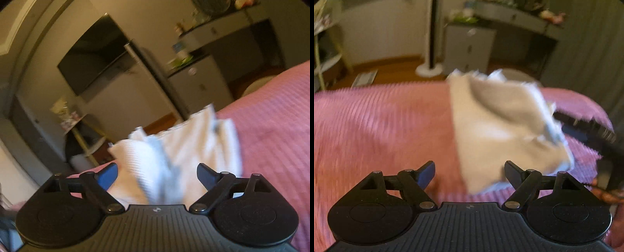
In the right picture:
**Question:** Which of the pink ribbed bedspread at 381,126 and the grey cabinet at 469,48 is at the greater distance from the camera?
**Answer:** grey cabinet

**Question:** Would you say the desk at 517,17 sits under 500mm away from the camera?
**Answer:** No

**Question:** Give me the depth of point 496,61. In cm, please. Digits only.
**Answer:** 168.1

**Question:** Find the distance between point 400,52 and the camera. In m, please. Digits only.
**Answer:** 1.356

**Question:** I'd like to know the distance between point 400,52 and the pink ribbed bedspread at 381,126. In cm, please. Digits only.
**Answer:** 154.3

